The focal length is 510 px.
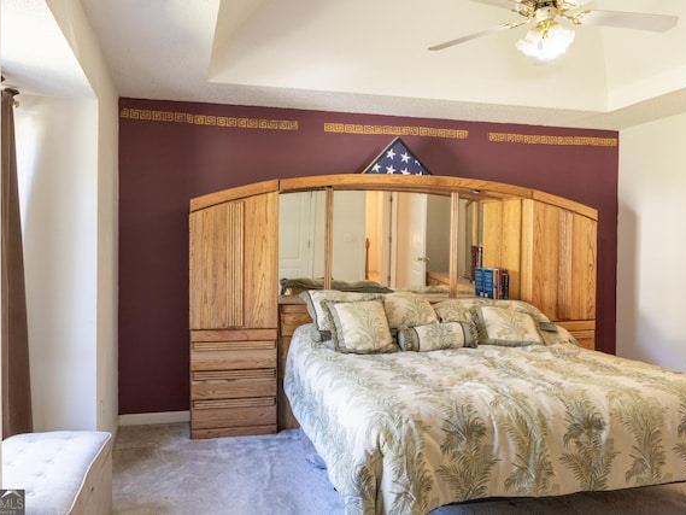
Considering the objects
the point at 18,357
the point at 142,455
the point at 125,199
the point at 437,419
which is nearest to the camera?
the point at 437,419

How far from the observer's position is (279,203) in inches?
142

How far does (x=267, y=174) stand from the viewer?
3.91 metres

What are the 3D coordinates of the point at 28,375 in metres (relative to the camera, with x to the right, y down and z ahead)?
(-1.61, 0.60, 2.58)

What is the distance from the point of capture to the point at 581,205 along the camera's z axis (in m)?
4.12

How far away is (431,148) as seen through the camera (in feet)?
13.9

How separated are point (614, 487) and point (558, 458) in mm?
313

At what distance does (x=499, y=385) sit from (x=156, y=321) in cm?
253

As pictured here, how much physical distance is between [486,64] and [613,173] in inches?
68.9

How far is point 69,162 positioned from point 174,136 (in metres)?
1.09

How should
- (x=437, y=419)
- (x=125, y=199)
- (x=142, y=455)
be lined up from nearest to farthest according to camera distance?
(x=437, y=419) → (x=142, y=455) → (x=125, y=199)

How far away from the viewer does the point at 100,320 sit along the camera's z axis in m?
2.91

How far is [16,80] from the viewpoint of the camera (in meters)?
2.49

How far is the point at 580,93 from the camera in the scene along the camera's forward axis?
399 centimetres

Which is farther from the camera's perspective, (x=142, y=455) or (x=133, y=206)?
(x=133, y=206)

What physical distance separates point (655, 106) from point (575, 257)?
1256mm

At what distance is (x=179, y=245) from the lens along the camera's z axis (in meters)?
3.79

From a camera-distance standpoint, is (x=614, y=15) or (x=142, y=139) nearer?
(x=614, y=15)

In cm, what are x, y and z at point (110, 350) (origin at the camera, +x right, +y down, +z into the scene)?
(-151, 60, 329)

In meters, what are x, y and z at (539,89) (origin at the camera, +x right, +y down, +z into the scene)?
(1.49, -1.27, 3.92)

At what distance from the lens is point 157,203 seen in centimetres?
373

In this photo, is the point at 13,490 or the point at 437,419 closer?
the point at 13,490

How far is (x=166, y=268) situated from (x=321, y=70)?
1801 millimetres
